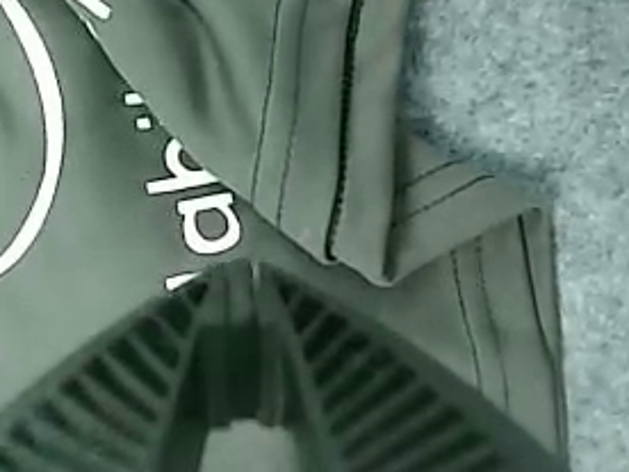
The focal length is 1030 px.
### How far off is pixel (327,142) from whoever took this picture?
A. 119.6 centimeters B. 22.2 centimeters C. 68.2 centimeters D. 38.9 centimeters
B

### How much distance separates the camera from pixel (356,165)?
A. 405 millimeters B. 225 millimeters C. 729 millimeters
B

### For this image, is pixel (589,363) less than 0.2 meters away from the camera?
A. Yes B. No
B

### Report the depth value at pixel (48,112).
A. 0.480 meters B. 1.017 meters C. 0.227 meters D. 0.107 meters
C

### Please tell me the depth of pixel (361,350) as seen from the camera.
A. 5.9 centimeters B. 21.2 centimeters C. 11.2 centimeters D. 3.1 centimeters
C

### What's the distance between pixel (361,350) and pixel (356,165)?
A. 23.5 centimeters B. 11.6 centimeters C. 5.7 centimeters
B

